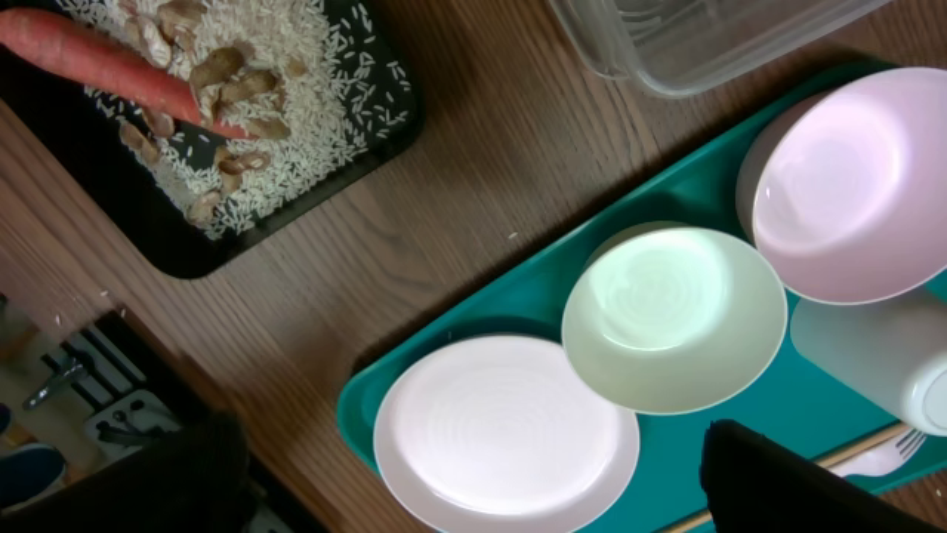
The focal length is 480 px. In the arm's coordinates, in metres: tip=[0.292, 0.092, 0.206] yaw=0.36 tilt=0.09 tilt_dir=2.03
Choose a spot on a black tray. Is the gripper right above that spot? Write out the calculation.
Black tray: pixel (48, 101)
Going straight down, the gripper lands at: (478, 196)
Gap right in the picture ≈ -0.246 m
Gap up in the picture ≈ 0.054 m
Picture right, in the arm's axes = (cos(yaw), sin(yaw)) = (cos(0.36), sin(0.36)) = (0.936, 0.352)
Picture up, in the arm's axes = (-sin(yaw), cos(yaw)) = (-0.352, 0.936)
Move = gap right × picture right + gap up × picture up = -0.246 × (0.936, 0.352) + 0.054 × (-0.352, 0.936) = (-0.249, -0.036) m
New position = tip + move = (0.292, 0.092) + (-0.249, -0.036) = (0.043, 0.056) m
Length of the move = √((-0.249)² + (-0.036)²) = 0.252 m
Lined up (within 0.02 m)? 0.252 ≥ 0.02, so no
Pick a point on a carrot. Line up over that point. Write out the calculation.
Carrot: pixel (74, 52)
Going straight down, the gripper lands at: (478, 196)
Gap right in the picture ≈ -0.213 m
Gap up in the picture ≈ 0.079 m
Picture right, in the arm's axes = (cos(yaw), sin(yaw)) = (cos(0.36), sin(0.36)) = (0.936, 0.352)
Picture up, in the arm's axes = (-sin(yaw), cos(yaw)) = (-0.352, 0.936)
Move = gap right × picture right + gap up × picture up = -0.213 × (0.936, 0.352) + 0.079 × (-0.352, 0.936) = (-0.227, -0.001) m
New position = tip + move = (0.292, 0.092) + (-0.227, -0.001) = (0.065, 0.091) m
Length of the move = √((-0.227)² + (-0.001)²) = 0.227 m
Already lined up (within 0.02 m)? 0.227 ≥ 0.02, so no
